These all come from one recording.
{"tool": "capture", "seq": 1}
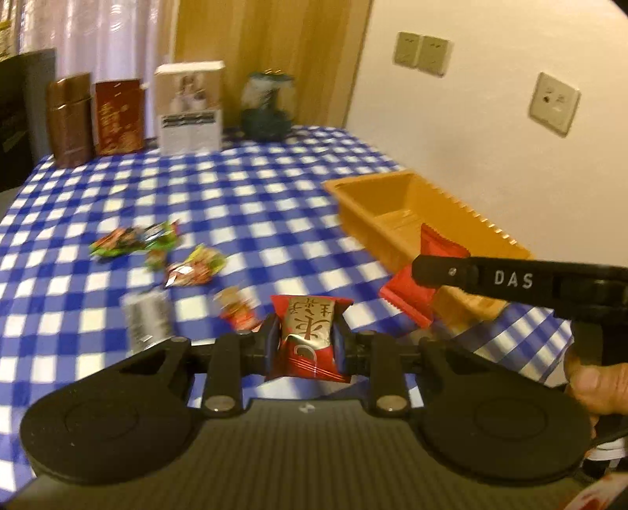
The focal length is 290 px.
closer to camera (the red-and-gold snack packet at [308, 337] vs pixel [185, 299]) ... The red-and-gold snack packet at [308, 337].
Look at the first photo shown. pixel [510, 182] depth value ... 0.421 m.
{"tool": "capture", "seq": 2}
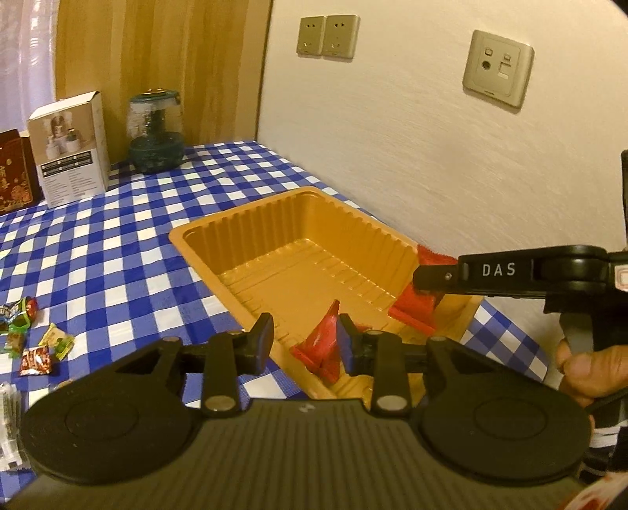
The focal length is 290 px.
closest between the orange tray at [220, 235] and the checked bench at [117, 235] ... The orange tray.
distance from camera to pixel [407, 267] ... 0.313 m.
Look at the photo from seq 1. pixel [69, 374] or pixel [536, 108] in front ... Pixel [69, 374].
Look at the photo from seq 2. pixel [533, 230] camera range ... 0.270 m.
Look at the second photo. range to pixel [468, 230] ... 0.347 m.
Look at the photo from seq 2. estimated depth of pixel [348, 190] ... 0.520 m.
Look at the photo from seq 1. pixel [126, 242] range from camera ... 0.302 m.
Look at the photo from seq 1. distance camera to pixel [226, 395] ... 0.063 m.
